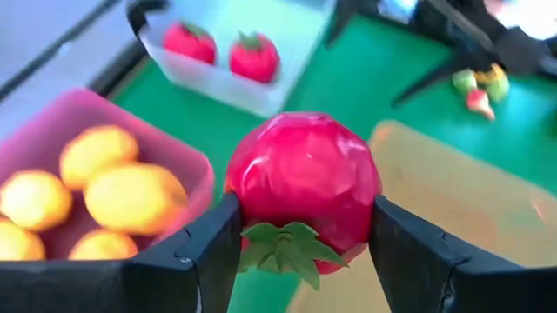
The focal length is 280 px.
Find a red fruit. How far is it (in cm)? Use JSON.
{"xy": [254, 53], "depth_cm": 34.6}
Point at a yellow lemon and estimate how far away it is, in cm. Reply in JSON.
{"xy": [36, 196], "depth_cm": 25.8}
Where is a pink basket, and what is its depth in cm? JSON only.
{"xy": [82, 109], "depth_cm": 31.1}
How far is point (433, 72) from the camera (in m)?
0.234
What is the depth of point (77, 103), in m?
0.304
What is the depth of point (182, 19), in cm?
38.3
